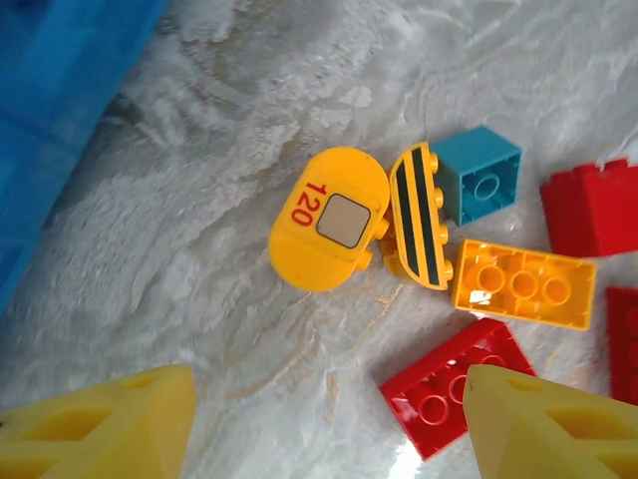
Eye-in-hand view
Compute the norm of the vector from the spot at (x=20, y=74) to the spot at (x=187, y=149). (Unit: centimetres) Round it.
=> about 7 cm
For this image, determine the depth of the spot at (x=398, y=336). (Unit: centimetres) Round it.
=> about 19 cm
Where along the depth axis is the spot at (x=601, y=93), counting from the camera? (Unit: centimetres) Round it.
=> about 21 cm
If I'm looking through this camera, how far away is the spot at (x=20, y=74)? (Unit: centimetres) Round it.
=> about 13 cm
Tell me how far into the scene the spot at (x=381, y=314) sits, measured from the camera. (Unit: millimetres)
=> about 193 mm
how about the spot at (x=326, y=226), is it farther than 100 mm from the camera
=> yep
